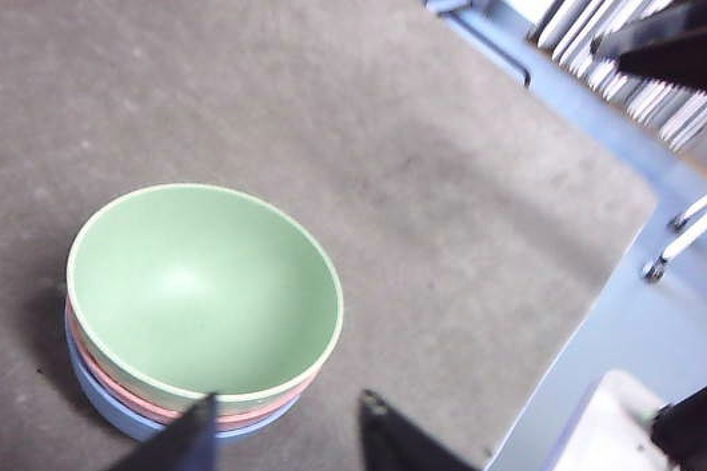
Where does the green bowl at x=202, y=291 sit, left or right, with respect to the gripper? Left.
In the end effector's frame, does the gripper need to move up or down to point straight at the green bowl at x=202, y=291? Down.
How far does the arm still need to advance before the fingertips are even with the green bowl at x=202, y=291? Approx. 0.273 meters.
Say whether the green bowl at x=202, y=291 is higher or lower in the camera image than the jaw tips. Higher.
